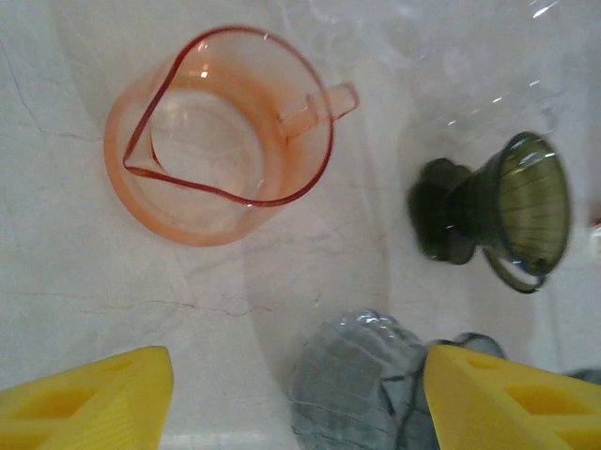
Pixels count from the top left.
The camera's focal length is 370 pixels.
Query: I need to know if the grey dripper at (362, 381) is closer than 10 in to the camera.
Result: yep
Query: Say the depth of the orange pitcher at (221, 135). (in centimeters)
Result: 23.1 cm
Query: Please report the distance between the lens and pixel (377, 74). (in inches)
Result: 11.9 in
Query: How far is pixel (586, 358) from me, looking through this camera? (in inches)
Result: 18.5 in
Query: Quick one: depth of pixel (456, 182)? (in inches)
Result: 12.6 in
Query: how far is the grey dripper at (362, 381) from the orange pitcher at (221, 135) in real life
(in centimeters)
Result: 16.7 cm
